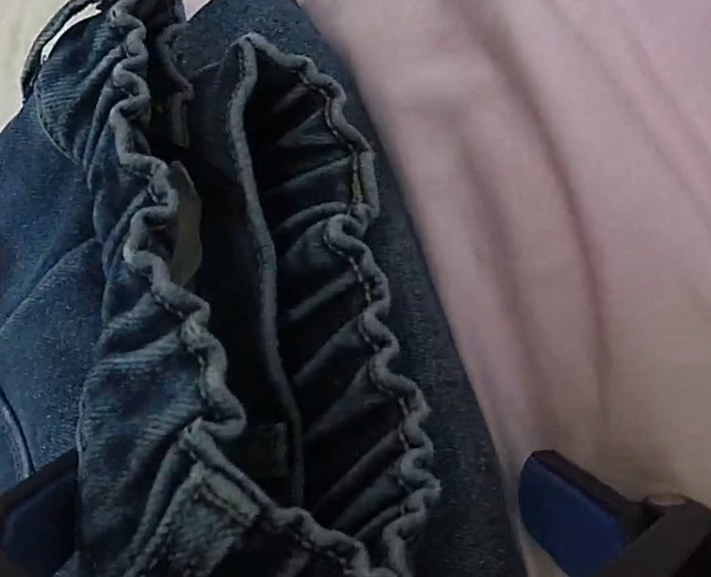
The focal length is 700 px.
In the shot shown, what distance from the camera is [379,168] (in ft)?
0.504

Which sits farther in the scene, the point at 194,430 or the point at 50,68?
the point at 50,68

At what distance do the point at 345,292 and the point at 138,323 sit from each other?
4.0cm

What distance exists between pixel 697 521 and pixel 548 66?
98mm

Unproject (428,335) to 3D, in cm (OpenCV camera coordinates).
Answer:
(1.5, 0.9, 14.1)

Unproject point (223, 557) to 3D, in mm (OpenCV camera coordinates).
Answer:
(-19, 40, 99)

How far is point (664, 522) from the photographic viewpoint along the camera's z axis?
82 millimetres

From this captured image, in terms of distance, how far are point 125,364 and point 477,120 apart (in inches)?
3.68

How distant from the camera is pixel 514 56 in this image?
147 mm

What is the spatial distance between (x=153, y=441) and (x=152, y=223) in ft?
0.125

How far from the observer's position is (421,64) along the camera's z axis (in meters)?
0.166

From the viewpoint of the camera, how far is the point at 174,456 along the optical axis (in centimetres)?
10.3

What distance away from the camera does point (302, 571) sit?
4.05 inches

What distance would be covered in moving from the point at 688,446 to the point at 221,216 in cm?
10.0

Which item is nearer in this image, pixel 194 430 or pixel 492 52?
pixel 194 430

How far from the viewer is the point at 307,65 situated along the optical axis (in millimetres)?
151

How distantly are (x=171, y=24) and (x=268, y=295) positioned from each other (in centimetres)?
6.8

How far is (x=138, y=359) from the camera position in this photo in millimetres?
111

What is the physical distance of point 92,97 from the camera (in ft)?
0.448

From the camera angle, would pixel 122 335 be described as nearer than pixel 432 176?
Yes

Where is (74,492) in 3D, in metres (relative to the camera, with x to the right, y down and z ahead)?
(-0.047, 0.034, 0.108)
